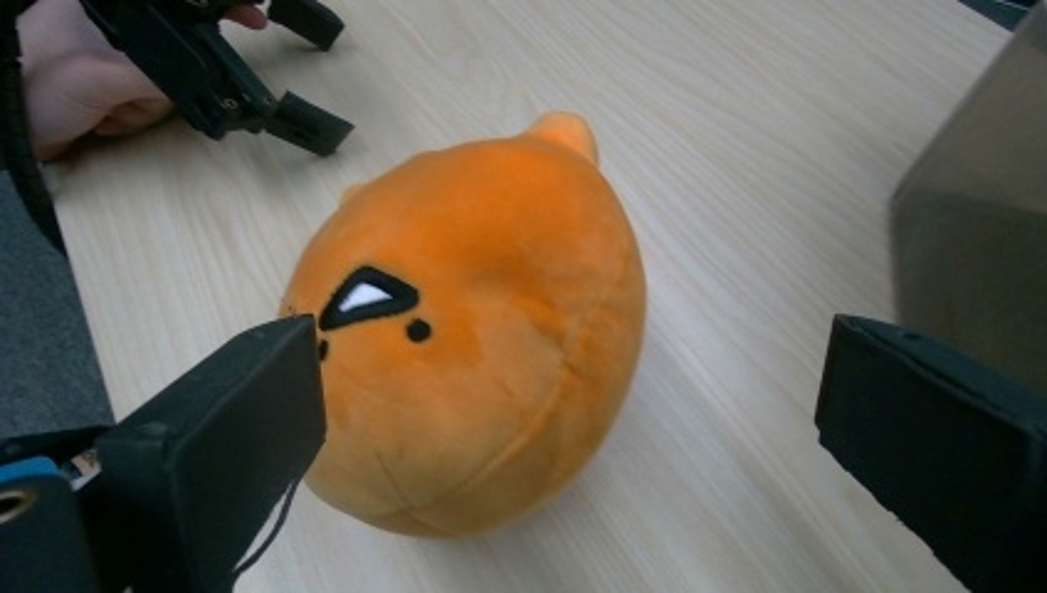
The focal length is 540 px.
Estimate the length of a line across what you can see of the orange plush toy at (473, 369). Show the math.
Physical size ~ 11.1 cm
Endpoints: (409, 160), (518, 514)
Size in the image = sqrt((518 - 409)**2 + (514 - 160)**2) = 370 px
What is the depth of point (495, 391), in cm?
13.8
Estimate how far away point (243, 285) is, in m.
0.262
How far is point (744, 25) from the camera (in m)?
0.380
